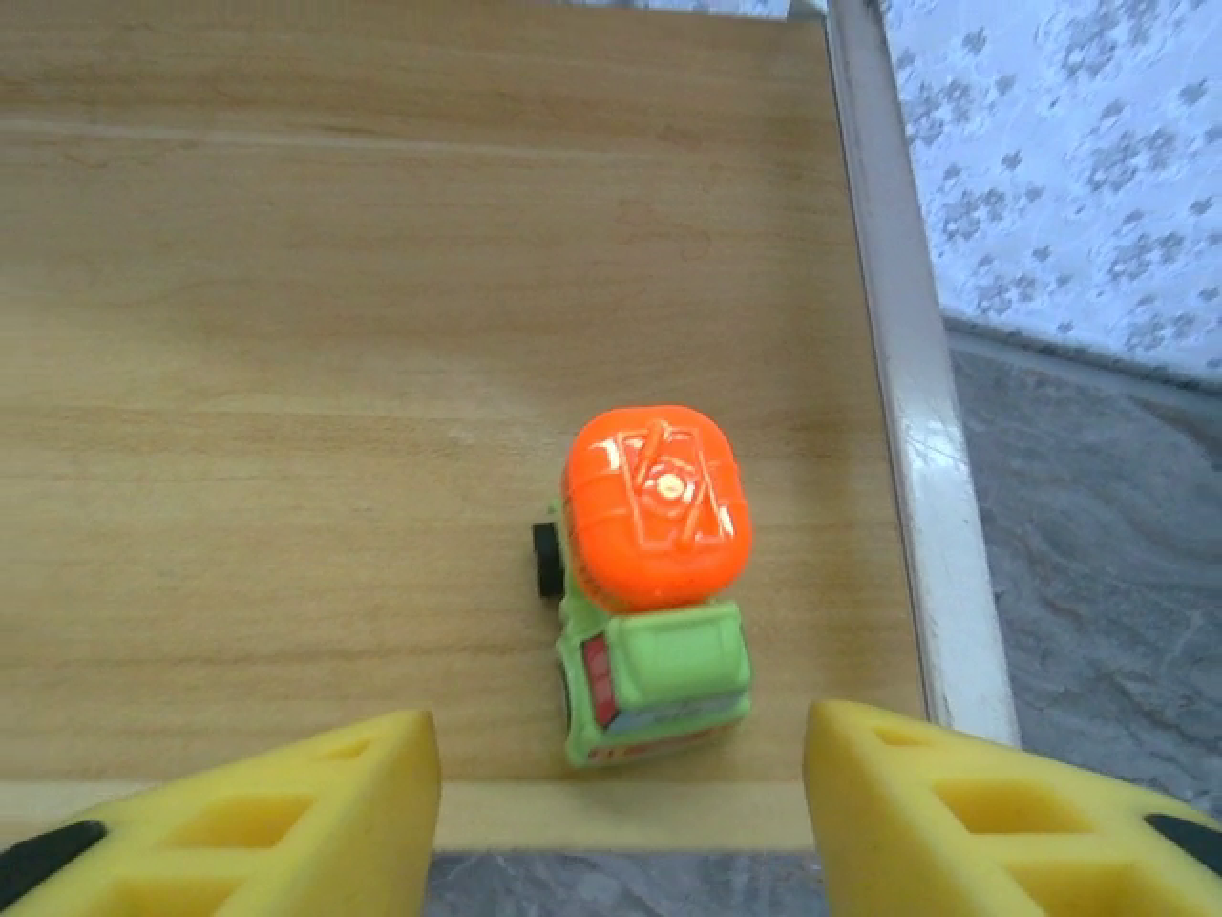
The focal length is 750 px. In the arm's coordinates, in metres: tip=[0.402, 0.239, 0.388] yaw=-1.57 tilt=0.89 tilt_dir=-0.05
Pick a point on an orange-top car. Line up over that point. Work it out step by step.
Orange-top car: at (650, 583)
Where the gripper would land: (615, 751)
Error right in the image ≈ 0.004 m
Error up in the image ≈ 0.020 m
Image right, in the arm's axes = (cos(yaw), sin(yaw)) = (cos(-1.57), sin(-1.57)) = (0.001, -1.000)
Image up, in the arm's axes = (-sin(yaw), cos(yaw)) = (1.000, 0.001)
Move = error right × image right + error up × image up = 0.004 × (0.001, -1.000) + 0.020 × (1.000, 0.001) = (0.020, -0.004) m
Goal = tip + move = (0.402, 0.239) + (0.020, -0.004) = (0.422, 0.235) m
Distance to move = √(0.020² + (-0.004)²) = 0.02040 m
Lined up before the move (within 0.02 m)? 0.02040 ≥ 0.02, so no
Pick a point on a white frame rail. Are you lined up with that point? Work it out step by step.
White frame rail: at (917, 383)
Where the gripper would land: (615, 751)
Error right in the image ≈ 0.053 m
Error up in the image ≈ 0.058 m
Image right, in the arm's axes = (cos(yaw), sin(yaw)) = (cos(-1.57), sin(-1.57)) = (0.001, -1.000)
Image up, in the arm's axes = (-sin(yaw), cos(yaw)) = (1.000, 0.001)
Move = error right × image right + error up × image up = 0.053 × (0.001, -1.000) + 0.058 × (1.000, 0.001) = (0.058, -0.053) m
Goal = tip + move = (0.402, 0.239) + (0.058, -0.053) = (0.460, 0.186) m
Distance to move = √(0.058² + (-0.053)²) = 0.079 m
Lined up (within 0.02 m)? 0.079 ≥ 0.02, so no
